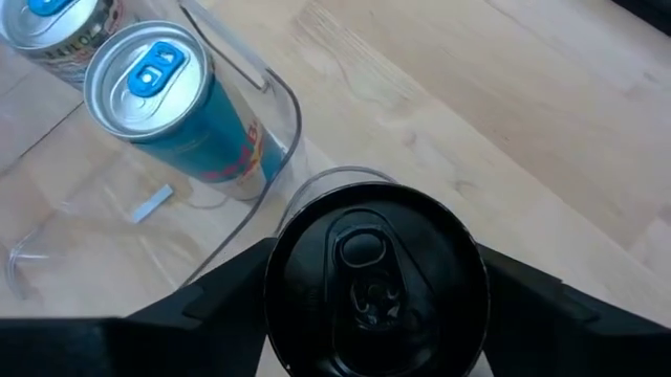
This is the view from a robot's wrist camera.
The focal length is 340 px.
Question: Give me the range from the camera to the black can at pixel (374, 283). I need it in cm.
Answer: ~8.3 cm

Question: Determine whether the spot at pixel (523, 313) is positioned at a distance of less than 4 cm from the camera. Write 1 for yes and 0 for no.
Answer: 0

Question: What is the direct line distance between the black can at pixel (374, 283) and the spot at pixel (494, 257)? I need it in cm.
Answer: ~3.4 cm

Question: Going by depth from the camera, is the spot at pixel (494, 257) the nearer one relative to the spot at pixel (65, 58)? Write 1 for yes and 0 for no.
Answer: 1

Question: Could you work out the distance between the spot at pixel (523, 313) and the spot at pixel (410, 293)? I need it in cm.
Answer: ~2.5 cm

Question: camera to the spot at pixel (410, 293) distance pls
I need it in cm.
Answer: ~8.6 cm

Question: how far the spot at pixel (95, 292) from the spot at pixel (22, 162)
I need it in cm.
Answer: ~13.7 cm

